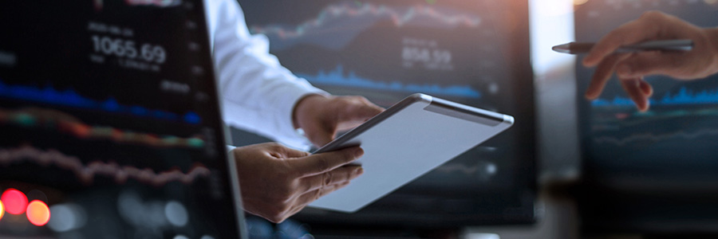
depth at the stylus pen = 80 centimetres
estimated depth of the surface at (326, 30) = 101 centimetres
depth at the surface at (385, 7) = 106 centimetres
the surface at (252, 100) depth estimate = 89 centimetres
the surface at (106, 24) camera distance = 47 centimetres
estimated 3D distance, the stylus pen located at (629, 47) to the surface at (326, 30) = 41 centimetres
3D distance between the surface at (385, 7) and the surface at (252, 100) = 27 centimetres
